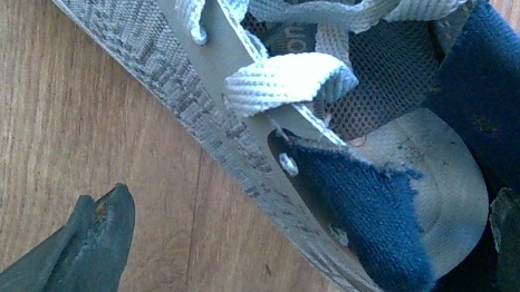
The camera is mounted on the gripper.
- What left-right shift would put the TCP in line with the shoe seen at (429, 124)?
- Approximately 4.6 centimeters right.
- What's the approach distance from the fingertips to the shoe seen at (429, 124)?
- 5.3 centimeters along the approach axis.
